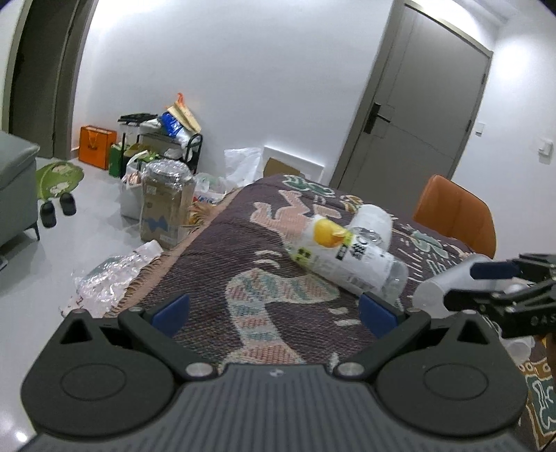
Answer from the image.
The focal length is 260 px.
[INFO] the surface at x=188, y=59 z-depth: 153.5 centimetres
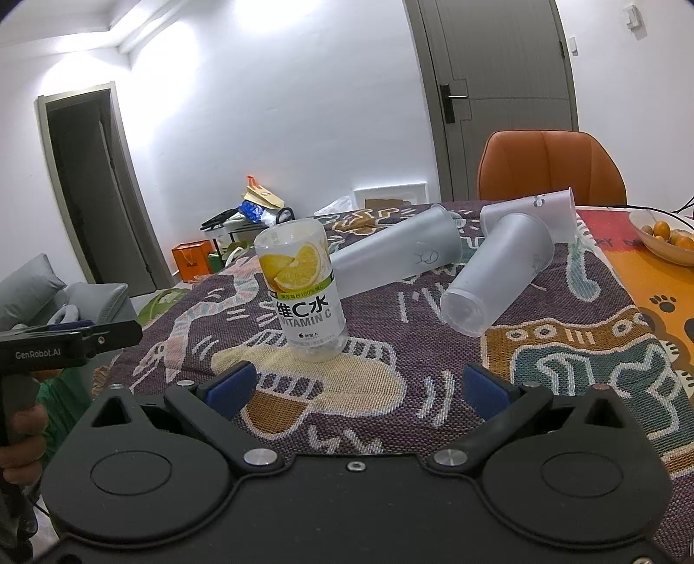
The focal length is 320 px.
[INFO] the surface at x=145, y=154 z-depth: 225.0 centimetres
